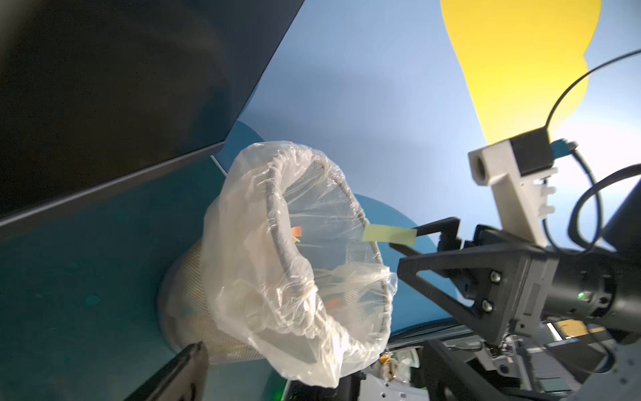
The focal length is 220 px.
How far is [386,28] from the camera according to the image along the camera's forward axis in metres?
0.392

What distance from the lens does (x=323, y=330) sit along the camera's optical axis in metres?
0.171

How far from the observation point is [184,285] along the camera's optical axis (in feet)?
0.917

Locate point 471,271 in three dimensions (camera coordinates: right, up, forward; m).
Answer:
(0.122, -0.044, 0.178)

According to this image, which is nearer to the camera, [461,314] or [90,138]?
[90,138]

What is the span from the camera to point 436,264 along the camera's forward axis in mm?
173

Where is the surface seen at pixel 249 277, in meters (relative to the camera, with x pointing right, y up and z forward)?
(-0.053, -0.048, 0.176)

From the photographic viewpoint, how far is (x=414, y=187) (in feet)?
1.658

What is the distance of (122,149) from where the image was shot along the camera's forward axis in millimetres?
132

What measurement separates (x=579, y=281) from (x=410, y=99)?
366 millimetres

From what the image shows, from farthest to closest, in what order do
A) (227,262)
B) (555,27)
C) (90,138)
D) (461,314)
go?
(555,27) > (227,262) > (461,314) > (90,138)

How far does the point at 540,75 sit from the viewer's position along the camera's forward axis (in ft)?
1.216

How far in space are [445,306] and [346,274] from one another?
196 millimetres

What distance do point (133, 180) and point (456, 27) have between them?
19.47 inches

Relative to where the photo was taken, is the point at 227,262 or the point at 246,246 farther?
the point at 227,262

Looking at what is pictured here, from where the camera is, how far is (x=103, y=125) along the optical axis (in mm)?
109

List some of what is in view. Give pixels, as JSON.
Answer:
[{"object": "green sticky note", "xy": [388, 236]}]

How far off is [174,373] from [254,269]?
0.098 metres
